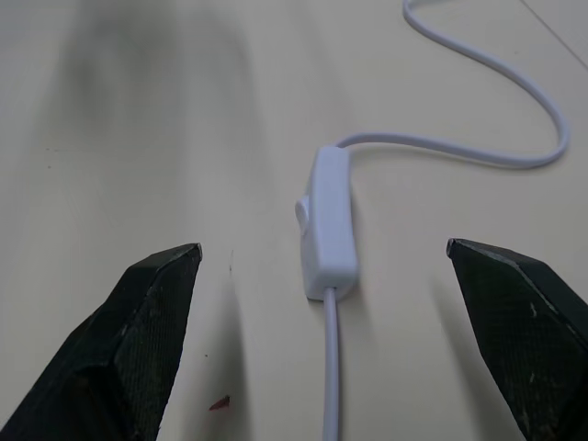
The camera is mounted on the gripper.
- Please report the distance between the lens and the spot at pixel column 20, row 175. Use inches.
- about 6.4 in
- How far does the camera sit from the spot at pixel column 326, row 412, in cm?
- about 11.2 cm
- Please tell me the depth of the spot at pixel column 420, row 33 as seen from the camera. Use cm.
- about 24.4 cm
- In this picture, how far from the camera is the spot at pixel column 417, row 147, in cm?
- about 17.9 cm
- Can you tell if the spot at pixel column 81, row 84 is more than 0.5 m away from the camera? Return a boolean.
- false
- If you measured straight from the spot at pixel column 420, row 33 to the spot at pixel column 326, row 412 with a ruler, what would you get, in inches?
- about 9.5 in
